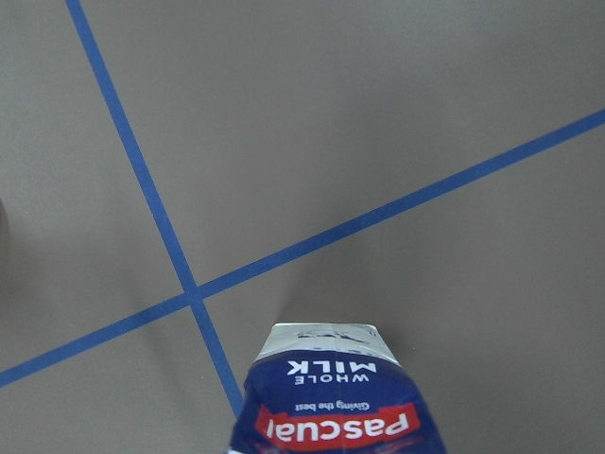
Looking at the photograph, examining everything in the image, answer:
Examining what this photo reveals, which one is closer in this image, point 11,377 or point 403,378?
point 403,378

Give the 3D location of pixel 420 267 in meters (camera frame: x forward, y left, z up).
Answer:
(0.313, -0.084, -0.027)

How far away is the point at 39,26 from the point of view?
1.086 feet

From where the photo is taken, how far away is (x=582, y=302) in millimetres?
309

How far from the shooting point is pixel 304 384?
19.0cm

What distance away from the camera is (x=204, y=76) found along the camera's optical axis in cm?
32.5

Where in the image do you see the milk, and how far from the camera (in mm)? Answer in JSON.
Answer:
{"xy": [331, 402], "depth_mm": 178}

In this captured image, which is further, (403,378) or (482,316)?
(482,316)

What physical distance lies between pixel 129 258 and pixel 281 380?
0.582 ft

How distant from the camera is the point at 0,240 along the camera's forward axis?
1.058ft

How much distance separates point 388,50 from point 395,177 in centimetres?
9.4

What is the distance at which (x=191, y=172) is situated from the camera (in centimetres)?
32.2

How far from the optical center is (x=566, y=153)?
31.5cm

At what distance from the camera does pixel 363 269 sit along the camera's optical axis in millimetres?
315

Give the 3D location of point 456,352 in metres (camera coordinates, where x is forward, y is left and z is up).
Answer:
(0.309, -0.108, -0.086)

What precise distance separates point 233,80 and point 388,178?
0.14m

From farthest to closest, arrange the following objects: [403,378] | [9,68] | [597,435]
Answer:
[9,68] > [597,435] > [403,378]

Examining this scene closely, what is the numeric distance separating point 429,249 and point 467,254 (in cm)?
2.7
